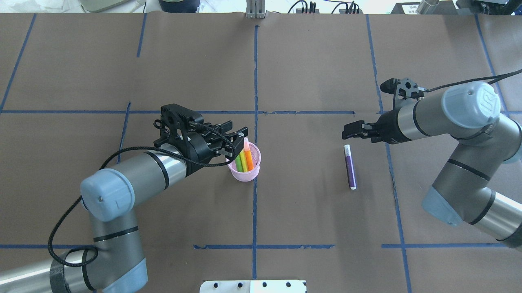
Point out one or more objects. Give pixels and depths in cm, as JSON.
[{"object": "purple highlighter pen", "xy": [349, 162], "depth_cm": 83.3}, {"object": "aluminium frame post", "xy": [255, 9], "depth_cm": 99.5}, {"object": "small metal cup", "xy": [425, 7], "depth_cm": 107.6}, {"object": "dark blue pot with lid", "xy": [167, 5], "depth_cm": 110.9}, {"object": "white mounting plate", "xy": [207, 286], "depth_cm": 71.0}]
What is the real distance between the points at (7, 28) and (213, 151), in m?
1.00
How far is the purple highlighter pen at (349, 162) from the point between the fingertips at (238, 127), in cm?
36.5
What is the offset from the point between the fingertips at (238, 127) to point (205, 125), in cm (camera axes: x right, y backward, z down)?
-7.2, 2.6, -0.3
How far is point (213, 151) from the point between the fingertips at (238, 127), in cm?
12.4
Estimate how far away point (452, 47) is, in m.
0.99
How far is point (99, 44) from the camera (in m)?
0.98
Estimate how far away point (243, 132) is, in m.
0.63
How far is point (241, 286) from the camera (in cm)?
70.9
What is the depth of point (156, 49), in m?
0.97
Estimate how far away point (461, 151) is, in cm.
52.6
